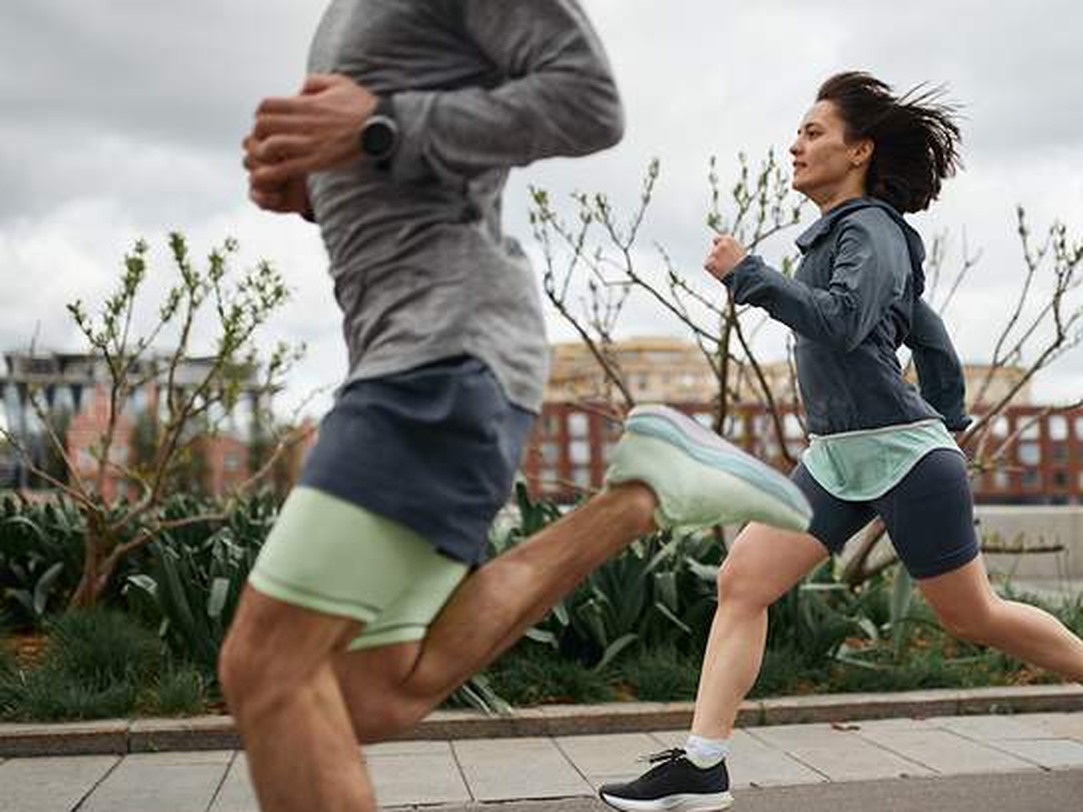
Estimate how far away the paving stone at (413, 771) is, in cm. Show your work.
Endpoints: (372, 781), (463, 776)
True size ≈ 29.2 cm
Size in pixels = √((463 − 372)² + (781 − 776)²) = 91 px
Focal length ≈ 1350 px
Distance from the camera = focal length × true size / size in pixels = 1350 × 29.2 / 91 = 433.2 cm
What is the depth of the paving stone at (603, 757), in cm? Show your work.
Endpoints: (562, 751), (663, 746)
True size ≈ 35.9 cm
Size in pixels = √((663 − 562)² + (751 − 746)²) = 101 px
Distance from the camera = focal length × true size / size in pixels = 1350 × 35.9 / 101 = 479.9 cm
